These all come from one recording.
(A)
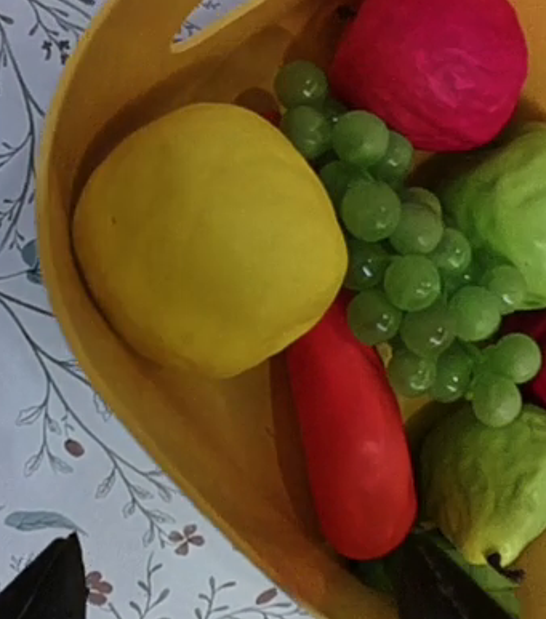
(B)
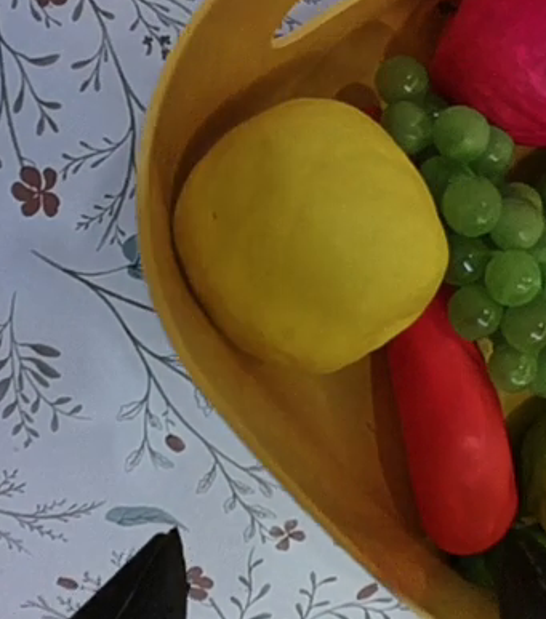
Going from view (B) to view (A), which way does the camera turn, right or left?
right
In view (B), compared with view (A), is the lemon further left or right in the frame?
right
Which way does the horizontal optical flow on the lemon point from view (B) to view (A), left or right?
left
